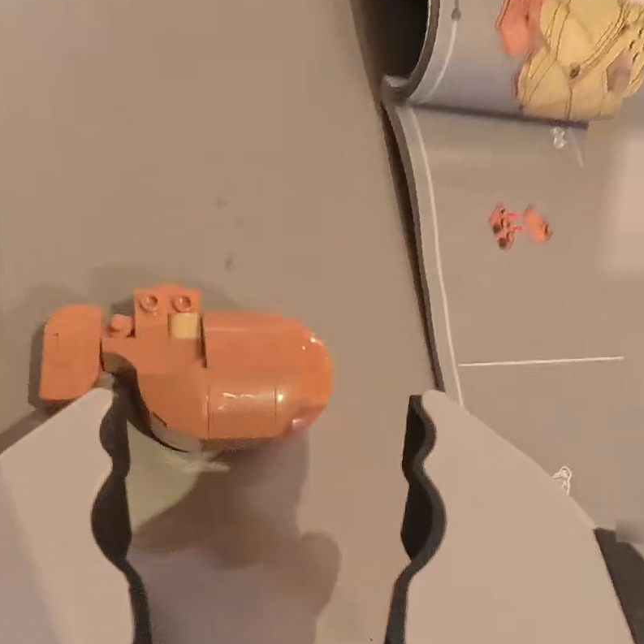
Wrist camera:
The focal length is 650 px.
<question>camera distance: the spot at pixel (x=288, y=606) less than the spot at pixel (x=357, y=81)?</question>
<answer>Yes.</answer>
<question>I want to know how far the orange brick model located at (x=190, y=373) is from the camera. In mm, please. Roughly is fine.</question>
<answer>Approximately 152 mm.</answer>
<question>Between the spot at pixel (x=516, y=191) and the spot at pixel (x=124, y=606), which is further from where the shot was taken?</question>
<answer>The spot at pixel (x=516, y=191).</answer>
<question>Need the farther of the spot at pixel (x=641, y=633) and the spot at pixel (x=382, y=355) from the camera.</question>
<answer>The spot at pixel (x=382, y=355).</answer>
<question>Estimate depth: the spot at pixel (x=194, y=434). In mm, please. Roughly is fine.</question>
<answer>Approximately 149 mm.</answer>
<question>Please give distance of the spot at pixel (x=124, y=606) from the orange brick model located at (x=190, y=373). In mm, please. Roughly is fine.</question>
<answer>Approximately 84 mm.</answer>
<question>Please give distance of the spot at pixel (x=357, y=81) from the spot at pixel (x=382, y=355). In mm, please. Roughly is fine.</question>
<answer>Approximately 98 mm.</answer>
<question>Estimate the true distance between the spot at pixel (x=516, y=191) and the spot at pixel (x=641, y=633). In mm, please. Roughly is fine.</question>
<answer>Approximately 195 mm.</answer>
